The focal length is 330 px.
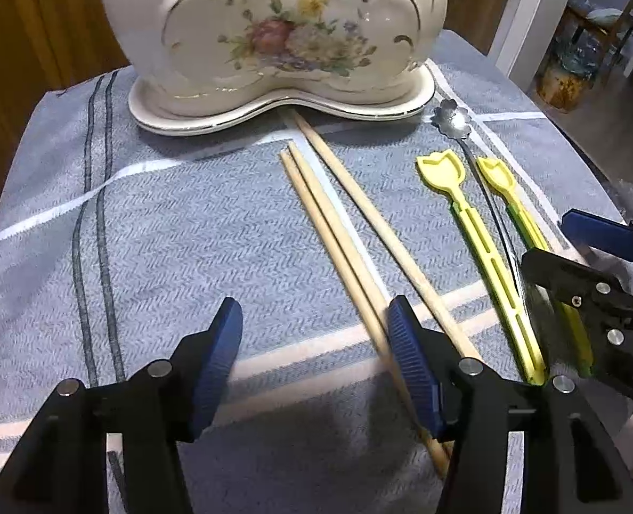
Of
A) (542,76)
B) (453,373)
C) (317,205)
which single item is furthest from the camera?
(542,76)

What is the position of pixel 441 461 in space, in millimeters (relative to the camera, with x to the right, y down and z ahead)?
(49, 83, 106)

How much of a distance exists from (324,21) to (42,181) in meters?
0.19

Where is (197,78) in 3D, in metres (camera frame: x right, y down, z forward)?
(-0.055, -0.081, 0.127)

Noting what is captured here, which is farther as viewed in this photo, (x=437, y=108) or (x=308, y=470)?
(x=437, y=108)

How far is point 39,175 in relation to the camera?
152mm

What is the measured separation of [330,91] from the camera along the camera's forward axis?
0.503 feet

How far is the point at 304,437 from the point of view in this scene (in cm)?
11.0

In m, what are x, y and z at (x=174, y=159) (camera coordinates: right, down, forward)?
(-0.079, -0.053, 0.164)

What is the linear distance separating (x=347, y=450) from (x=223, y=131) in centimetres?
17.3

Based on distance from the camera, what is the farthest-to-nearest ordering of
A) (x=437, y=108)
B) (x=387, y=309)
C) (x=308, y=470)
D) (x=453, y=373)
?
(x=437, y=108) > (x=387, y=309) > (x=308, y=470) > (x=453, y=373)

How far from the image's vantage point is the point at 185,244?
14.2cm

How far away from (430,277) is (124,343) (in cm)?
13.7

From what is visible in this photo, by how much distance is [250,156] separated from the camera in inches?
6.60

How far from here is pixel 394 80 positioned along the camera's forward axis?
0.474 feet

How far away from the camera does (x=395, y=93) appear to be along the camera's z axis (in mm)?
157

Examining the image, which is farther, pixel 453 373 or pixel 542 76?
pixel 542 76

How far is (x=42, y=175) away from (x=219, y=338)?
0.17 m

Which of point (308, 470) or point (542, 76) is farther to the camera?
point (542, 76)

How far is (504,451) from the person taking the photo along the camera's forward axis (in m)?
0.05

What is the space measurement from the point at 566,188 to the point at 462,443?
8.00 inches

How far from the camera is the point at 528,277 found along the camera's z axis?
0.14 metres

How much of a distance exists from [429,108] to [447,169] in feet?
0.20
